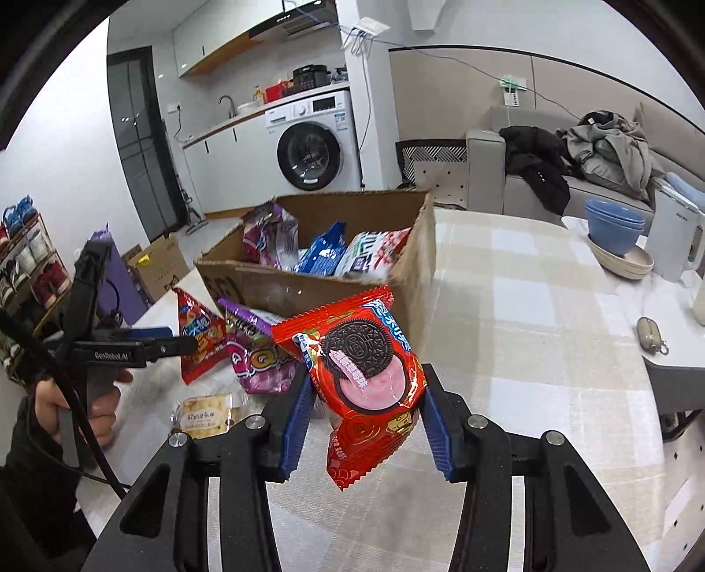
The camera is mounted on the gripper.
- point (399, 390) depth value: 4.0 inches
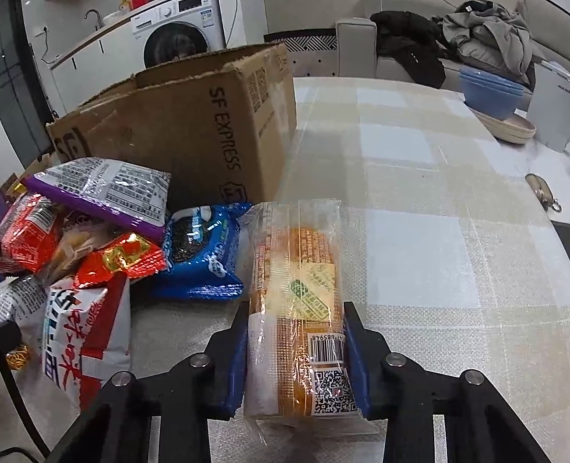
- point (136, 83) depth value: 11.3 inches
